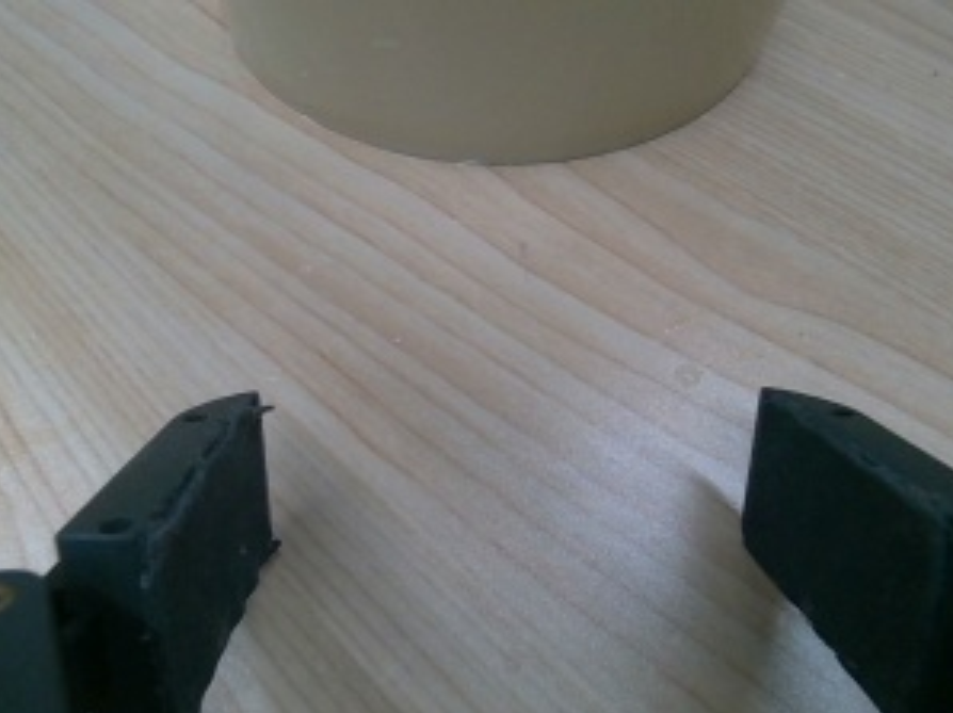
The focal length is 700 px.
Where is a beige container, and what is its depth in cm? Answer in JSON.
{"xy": [478, 81], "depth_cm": 12.5}
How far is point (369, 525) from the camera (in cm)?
10.6
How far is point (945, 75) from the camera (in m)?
0.16
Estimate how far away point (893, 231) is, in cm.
13.3
